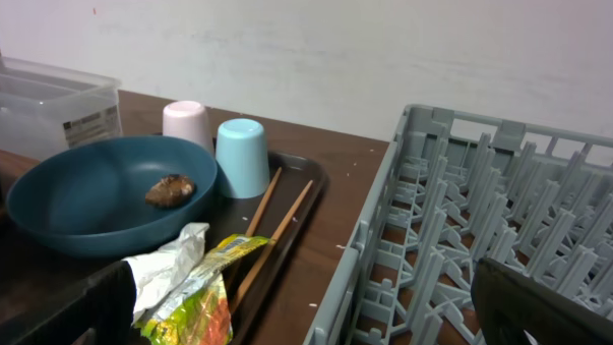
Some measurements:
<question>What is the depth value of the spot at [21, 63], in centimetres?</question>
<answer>57</answer>
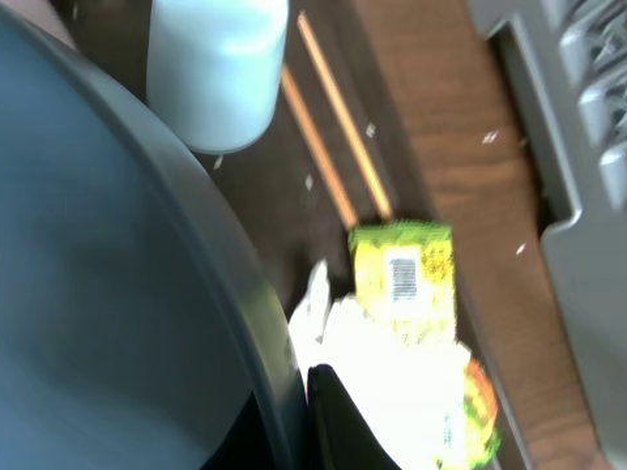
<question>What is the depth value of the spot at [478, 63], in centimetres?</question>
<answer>32</answer>
